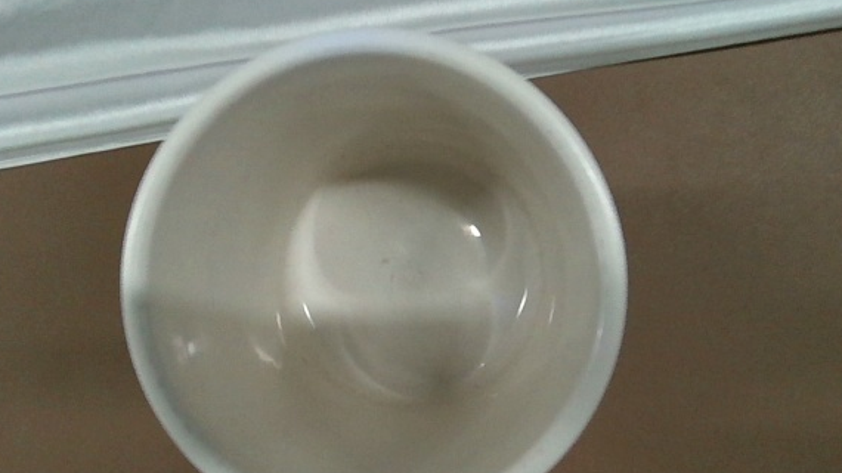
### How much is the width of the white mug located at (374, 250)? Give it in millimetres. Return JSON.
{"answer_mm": 99}

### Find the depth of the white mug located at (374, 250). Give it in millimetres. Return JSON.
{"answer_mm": 187}

